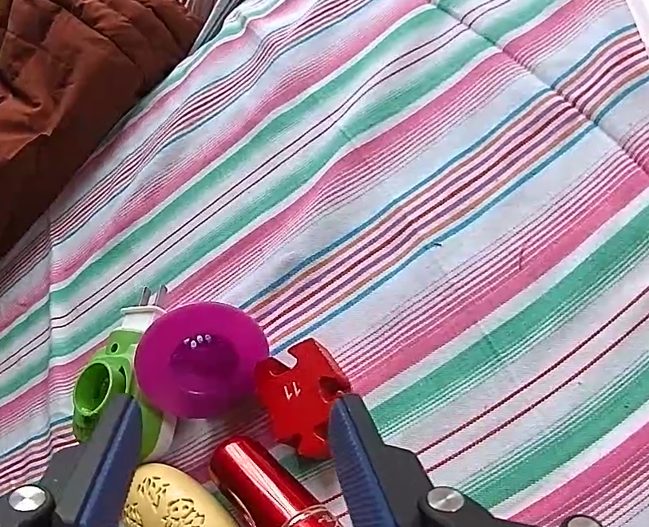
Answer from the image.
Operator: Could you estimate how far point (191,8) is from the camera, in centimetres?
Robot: 42 cm.
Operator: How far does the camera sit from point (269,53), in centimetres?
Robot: 31 cm.
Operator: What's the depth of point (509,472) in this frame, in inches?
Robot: 6 in.
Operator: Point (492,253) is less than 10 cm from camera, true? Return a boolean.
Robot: False
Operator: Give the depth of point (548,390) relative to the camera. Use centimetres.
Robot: 16 cm.
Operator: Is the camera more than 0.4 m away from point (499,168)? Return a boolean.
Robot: False
